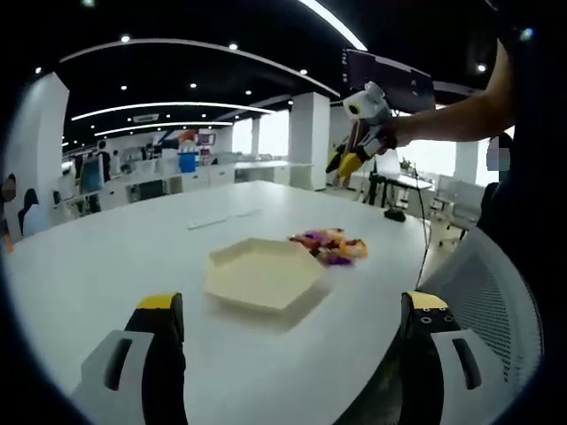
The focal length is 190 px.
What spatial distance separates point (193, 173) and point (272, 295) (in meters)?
2.391

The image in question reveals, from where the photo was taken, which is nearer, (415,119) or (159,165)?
(415,119)

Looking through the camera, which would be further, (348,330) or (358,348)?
(348,330)

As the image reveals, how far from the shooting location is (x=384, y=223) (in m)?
0.636

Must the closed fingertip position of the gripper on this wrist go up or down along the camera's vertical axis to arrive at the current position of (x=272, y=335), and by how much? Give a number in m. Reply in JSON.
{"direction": "down", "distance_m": 0.113}

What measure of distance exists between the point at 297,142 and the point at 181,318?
196.20 inches

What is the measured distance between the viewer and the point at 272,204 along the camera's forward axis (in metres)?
0.831

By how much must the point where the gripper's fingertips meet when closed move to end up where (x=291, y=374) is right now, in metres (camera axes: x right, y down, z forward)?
(0.003, 0.134, 0.032)

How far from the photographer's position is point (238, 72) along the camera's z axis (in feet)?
9.774

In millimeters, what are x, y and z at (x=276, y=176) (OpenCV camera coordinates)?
(-245, -678, 3298)

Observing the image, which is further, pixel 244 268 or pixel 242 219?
pixel 242 219

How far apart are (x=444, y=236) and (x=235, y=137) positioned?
6121mm

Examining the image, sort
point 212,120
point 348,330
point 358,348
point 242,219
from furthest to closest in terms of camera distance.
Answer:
point 212,120, point 242,219, point 348,330, point 358,348

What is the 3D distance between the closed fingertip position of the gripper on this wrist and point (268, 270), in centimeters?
24.1

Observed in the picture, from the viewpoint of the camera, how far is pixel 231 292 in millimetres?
283

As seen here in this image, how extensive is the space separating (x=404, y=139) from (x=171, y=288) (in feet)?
1.768

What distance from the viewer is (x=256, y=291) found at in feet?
0.963

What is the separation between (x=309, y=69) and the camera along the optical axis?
116.53 inches

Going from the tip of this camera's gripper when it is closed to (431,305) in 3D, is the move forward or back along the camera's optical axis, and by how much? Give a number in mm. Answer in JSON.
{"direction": "back", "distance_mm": 49}

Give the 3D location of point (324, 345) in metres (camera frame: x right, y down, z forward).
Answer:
(0.045, 0.171, 0.198)

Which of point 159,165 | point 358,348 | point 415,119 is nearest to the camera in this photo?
point 358,348

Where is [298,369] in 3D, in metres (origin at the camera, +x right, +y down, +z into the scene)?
(0.009, 0.182, 0.164)

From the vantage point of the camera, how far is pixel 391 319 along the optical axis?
0.756 ft

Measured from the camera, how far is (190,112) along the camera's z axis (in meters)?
5.138

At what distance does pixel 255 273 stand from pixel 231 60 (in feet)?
12.345

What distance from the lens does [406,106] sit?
754mm

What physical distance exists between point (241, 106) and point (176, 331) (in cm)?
629.1
